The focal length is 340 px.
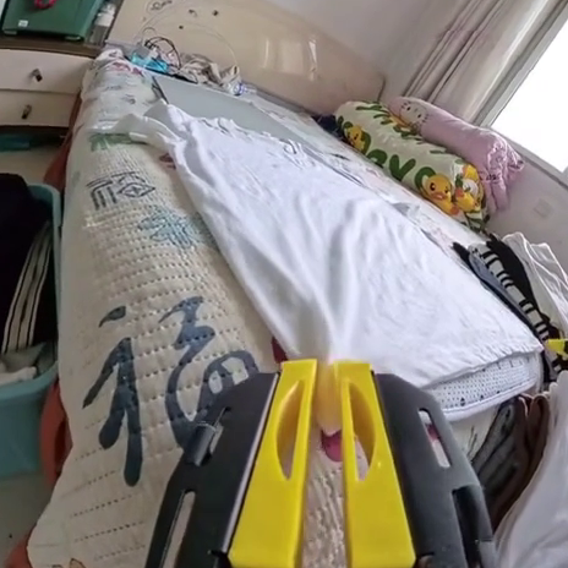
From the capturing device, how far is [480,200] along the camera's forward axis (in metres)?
2.415

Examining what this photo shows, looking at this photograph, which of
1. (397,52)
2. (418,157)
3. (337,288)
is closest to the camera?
(337,288)

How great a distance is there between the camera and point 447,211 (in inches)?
90.78

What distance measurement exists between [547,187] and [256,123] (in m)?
2.441

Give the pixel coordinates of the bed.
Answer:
(141, 295)

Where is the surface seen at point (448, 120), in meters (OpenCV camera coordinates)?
(1.248, -1.364, 2.438)

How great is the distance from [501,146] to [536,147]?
899mm

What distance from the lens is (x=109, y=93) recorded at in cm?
108.4

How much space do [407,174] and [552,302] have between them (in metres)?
1.653

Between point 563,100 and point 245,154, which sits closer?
point 245,154

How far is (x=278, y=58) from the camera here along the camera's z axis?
301.4 centimetres

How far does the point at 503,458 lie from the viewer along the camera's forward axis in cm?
55.8

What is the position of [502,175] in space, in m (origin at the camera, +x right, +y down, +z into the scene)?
(1.674, -0.938, 2.349)

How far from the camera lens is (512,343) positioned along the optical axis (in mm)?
607

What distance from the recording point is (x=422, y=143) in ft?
7.873

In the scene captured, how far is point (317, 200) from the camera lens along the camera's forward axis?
756 mm

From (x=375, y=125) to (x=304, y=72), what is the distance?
1.158m

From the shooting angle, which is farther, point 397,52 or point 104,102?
point 397,52
